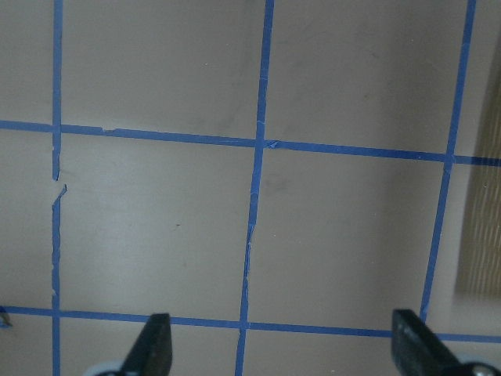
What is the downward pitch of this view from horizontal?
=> 81 deg
